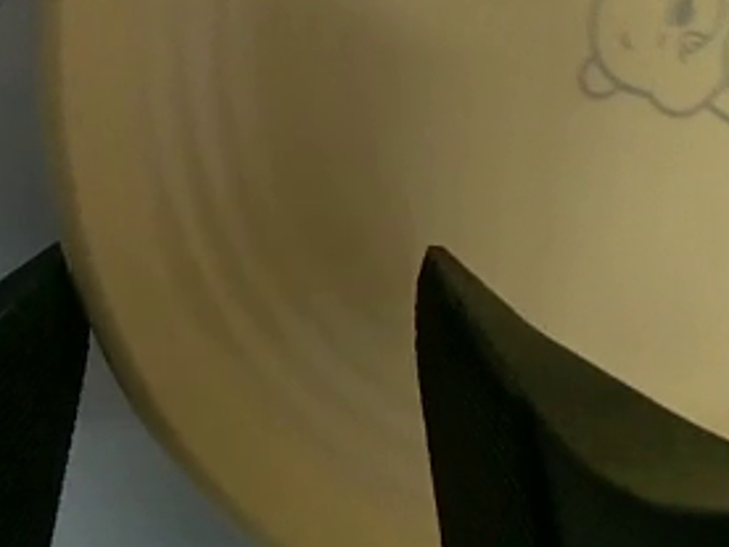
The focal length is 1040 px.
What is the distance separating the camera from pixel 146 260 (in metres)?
0.136

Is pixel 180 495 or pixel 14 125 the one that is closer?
pixel 14 125

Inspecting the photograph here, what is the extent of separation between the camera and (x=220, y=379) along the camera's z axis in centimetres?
14.6

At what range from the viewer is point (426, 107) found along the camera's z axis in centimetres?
14.9

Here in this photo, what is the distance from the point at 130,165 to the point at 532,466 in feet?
0.237

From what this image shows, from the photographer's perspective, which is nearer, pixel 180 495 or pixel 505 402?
pixel 505 402

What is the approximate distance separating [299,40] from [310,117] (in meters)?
0.011

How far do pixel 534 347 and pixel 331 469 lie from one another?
60mm

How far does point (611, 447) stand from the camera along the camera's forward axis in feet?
0.265

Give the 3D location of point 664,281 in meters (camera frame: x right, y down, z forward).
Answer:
(0.048, 0.001, 0.172)

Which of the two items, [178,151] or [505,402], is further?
[178,151]

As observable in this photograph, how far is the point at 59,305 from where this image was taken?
0.124m

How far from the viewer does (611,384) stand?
0.097 meters

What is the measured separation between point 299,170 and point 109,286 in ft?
0.105

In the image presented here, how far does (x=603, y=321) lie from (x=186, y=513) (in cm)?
7.4

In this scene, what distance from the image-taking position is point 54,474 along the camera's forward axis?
126 mm

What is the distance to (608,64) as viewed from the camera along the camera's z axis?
15.4 centimetres

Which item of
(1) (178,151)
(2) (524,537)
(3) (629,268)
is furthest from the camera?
(3) (629,268)

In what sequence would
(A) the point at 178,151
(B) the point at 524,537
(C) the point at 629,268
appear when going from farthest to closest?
(C) the point at 629,268
(A) the point at 178,151
(B) the point at 524,537

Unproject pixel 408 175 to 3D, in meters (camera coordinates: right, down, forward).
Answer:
(0.006, -0.014, 0.152)

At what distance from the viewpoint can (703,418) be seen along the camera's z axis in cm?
18.3

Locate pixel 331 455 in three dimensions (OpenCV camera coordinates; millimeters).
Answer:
(-5, 27, 158)

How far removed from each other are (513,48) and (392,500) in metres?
0.070
